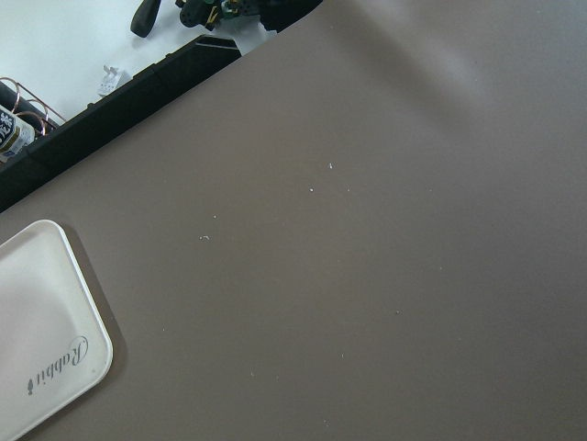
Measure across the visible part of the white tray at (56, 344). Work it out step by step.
True size ~ 21.6 cm
Opposite edges: (56, 224), (56, 411)
Size in the image = 411 - 224 = 187 px
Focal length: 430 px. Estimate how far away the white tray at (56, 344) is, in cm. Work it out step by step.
Depth = focal length * true size / size in the image = 430 * 21.6 / 187 = 49.7 cm
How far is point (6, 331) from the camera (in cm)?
50.6
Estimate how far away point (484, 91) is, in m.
0.479
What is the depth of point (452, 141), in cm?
47.0
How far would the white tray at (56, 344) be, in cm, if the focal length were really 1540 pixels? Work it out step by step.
Depth = focal length * true size / size in the image = 1540 * 21.6 / 187 = 177.9 cm
